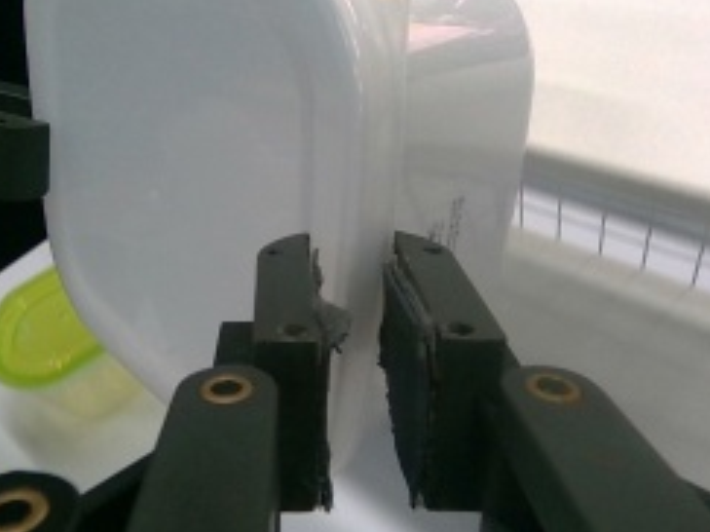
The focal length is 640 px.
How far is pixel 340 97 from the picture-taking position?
0.100 m

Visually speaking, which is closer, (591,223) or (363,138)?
(363,138)

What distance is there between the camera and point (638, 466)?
0.060m

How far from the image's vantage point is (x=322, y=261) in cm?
11.6

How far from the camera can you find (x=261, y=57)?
0.115m

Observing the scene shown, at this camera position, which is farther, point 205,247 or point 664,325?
point 664,325

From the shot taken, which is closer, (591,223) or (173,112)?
(173,112)

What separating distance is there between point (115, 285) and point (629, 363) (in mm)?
265

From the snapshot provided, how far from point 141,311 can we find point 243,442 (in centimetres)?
12.9

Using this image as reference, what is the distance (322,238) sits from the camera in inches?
4.57

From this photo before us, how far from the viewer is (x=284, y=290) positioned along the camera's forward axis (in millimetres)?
89

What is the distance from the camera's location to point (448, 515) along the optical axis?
1.031 feet

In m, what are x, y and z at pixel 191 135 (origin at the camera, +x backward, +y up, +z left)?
(-0.146, 0.031, 0.039)

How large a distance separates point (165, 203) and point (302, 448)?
0.338ft

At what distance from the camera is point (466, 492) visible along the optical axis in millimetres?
80

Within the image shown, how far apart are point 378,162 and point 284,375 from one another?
4.1 centimetres

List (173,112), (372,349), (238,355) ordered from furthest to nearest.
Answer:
(173,112) → (372,349) → (238,355)

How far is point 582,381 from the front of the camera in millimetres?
74

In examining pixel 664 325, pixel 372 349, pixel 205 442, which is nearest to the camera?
pixel 205 442

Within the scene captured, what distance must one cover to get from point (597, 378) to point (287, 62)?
0.278 m

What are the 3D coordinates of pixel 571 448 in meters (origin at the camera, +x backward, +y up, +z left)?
(-0.061, -0.017, -0.020)

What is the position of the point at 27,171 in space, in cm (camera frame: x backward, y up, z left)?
(-19.0, 3.0, 10.3)

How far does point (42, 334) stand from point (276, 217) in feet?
1.029
